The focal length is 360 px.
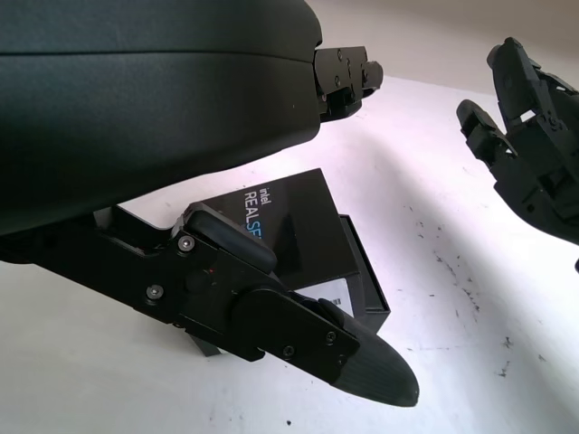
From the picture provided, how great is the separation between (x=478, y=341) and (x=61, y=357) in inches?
10.49

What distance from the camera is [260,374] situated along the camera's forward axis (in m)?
0.20

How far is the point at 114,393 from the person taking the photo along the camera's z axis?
0.582 feet

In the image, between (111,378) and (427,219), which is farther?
(427,219)

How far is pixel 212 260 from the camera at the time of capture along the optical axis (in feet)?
0.27

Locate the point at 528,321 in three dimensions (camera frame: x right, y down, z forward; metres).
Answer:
(0.192, 0.086, 0.283)

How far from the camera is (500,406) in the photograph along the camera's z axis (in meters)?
0.22

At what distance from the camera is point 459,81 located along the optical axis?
748 mm

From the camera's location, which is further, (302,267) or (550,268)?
(550,268)

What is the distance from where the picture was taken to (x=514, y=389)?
23.1cm

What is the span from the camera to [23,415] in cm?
16.3

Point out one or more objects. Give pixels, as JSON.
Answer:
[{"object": "box wall", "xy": [364, 283]}, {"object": "lid", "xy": [291, 221]}]

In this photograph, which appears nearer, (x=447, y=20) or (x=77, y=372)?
(x=77, y=372)

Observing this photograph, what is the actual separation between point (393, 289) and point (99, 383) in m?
0.20

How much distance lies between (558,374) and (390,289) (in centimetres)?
12.7

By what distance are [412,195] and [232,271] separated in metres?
0.34

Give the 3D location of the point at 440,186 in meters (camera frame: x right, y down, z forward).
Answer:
(0.178, -0.032, 0.418)

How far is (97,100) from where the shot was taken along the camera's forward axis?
0.05m
